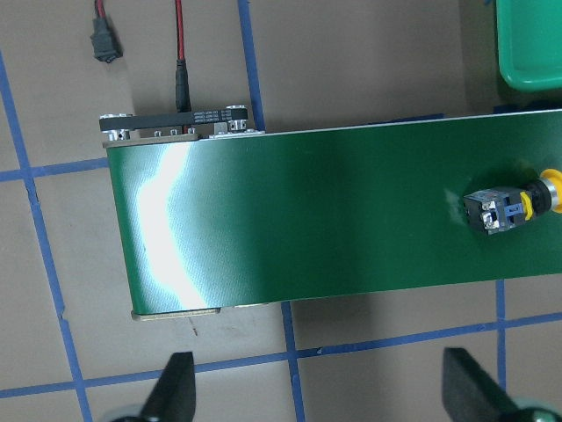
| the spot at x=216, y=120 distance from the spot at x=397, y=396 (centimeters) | 37 |
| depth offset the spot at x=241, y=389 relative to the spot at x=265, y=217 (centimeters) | 11 |
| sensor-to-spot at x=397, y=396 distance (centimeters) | 47 |
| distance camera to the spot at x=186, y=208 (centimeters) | 35 |
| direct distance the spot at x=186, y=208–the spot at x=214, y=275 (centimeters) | 6 |
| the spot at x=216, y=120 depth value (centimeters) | 36 |
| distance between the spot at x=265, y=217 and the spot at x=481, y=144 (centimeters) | 19 |
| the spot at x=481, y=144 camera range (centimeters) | 35 |
